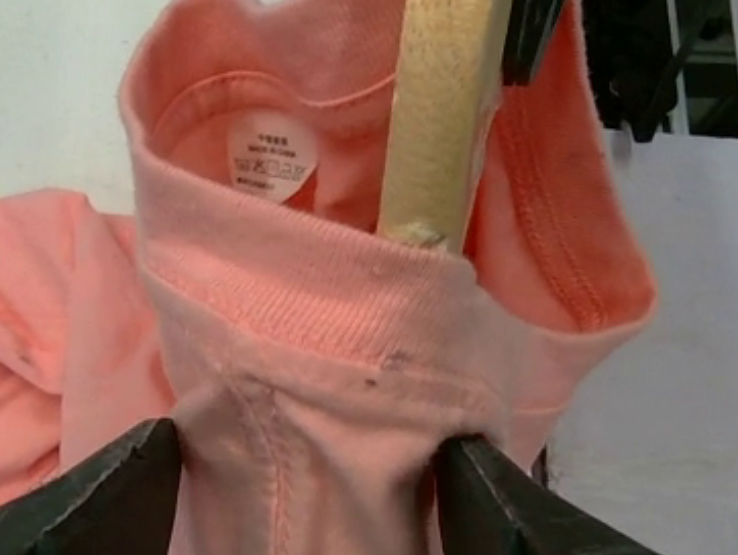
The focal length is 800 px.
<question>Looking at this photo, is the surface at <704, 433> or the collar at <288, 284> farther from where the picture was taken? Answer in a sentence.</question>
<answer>Comparing the collar at <288, 284> and the surface at <704, 433>, the more distant object is the surface at <704, 433>.</answer>
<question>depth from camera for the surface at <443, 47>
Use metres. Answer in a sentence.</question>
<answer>The surface at <443, 47> lies at roughly 0.113 metres from the camera.</answer>
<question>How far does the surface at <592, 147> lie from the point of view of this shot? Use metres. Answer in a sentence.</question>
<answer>From the viewpoint of this photo, the surface at <592, 147> is 0.166 metres away.</answer>
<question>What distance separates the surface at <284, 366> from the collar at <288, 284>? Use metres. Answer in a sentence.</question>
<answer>A straight line from the surface at <284, 366> to the collar at <288, 284> would be 0.013 metres long.</answer>
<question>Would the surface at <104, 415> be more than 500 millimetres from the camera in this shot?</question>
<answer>no</answer>
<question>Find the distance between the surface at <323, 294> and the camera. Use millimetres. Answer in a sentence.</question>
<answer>The z-distance from the camera to the surface at <323, 294> is 124 millimetres.</answer>
